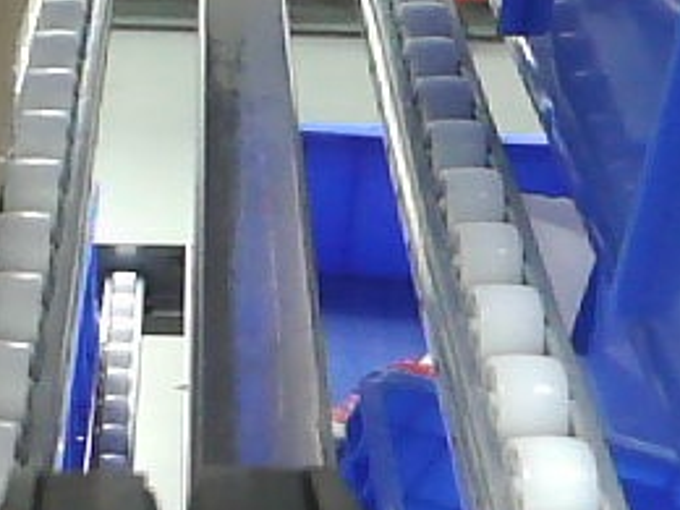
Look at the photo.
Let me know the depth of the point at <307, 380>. Around 381 mm.
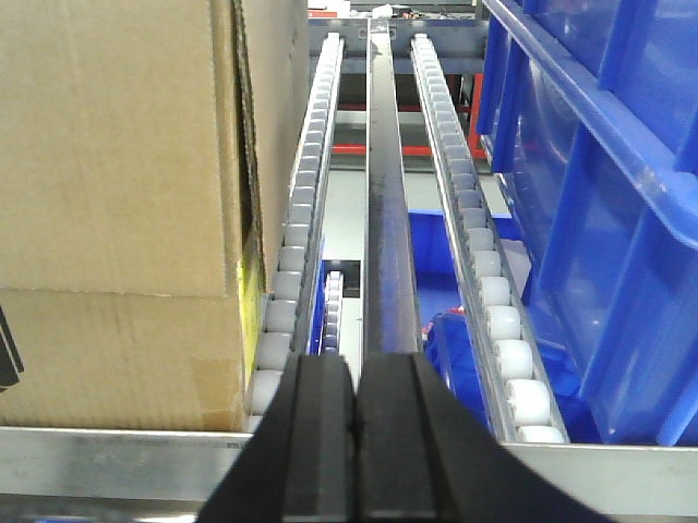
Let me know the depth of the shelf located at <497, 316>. Around 397 mm.
